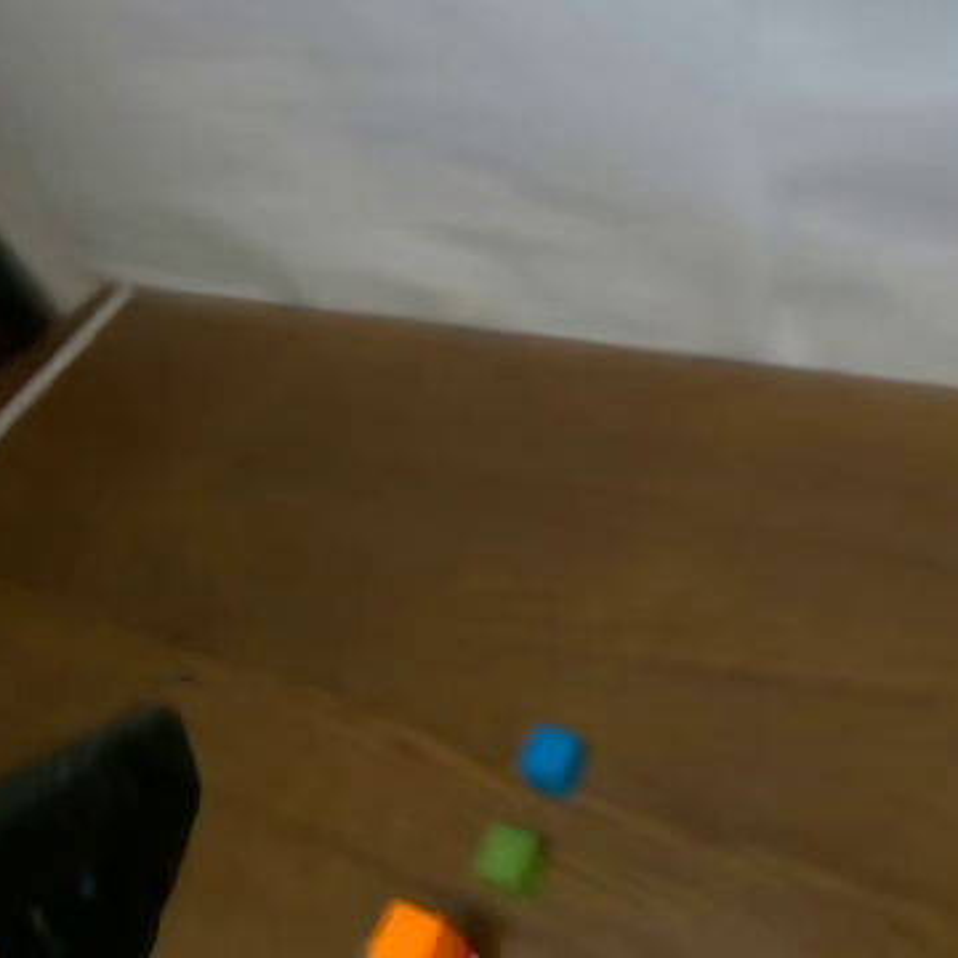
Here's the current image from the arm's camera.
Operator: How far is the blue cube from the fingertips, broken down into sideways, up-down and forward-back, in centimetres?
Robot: Reaching the blue cube means the fingers travel 3.6 centimeters to the left, 29.2 centimeters down and 28.4 centimeters forward.
